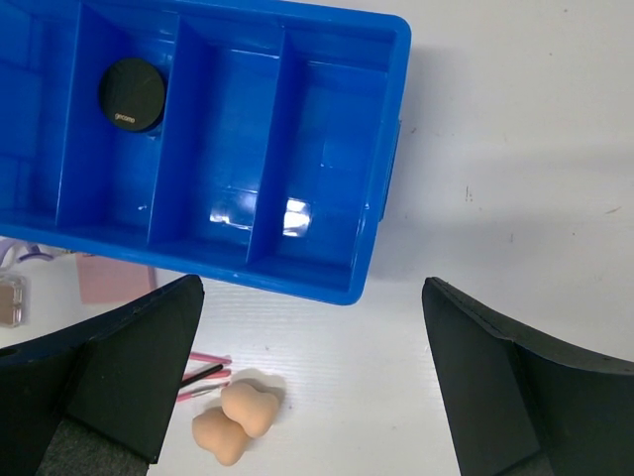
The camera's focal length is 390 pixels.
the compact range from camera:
32.8 cm
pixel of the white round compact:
not in view
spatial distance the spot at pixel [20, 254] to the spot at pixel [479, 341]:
45.2 cm
